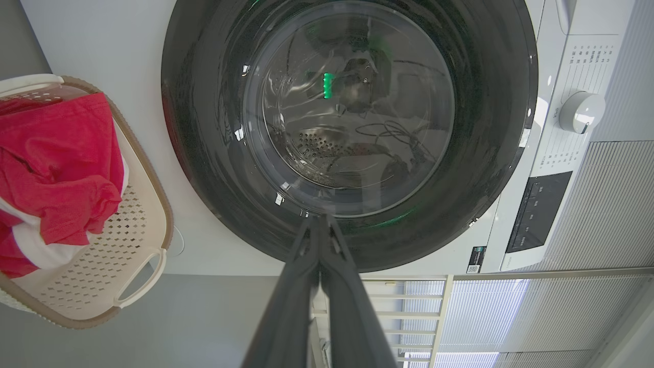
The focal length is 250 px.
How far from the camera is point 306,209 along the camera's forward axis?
0.390 metres

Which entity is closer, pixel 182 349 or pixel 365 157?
pixel 365 157

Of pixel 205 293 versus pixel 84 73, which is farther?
pixel 205 293

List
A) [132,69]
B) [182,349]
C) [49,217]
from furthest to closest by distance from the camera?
[182,349]
[132,69]
[49,217]

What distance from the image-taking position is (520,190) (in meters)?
0.364

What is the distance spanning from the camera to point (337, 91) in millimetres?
332

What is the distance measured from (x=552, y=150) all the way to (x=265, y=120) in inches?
15.85

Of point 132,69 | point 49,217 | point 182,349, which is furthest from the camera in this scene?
point 182,349

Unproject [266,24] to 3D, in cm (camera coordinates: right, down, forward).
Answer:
(-6.9, -17.8, 28.4)

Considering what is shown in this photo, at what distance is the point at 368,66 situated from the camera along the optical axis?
31.6 cm

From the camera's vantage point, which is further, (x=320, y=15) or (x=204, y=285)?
(x=204, y=285)

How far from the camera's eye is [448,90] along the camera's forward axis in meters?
0.304

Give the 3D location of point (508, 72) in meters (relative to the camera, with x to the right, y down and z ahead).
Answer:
(0.198, -0.117, 0.265)

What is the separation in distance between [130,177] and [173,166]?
0.065 metres

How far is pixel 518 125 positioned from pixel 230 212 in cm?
39.0

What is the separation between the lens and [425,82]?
12.16 inches

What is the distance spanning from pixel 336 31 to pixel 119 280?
449 millimetres

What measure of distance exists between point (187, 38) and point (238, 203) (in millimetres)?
216

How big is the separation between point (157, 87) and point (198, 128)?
0.084 metres

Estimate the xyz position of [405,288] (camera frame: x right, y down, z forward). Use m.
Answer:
(0.471, 0.652, 1.471)

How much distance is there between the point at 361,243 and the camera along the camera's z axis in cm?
38.4

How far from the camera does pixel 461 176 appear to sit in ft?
1.083

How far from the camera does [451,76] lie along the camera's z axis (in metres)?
0.294
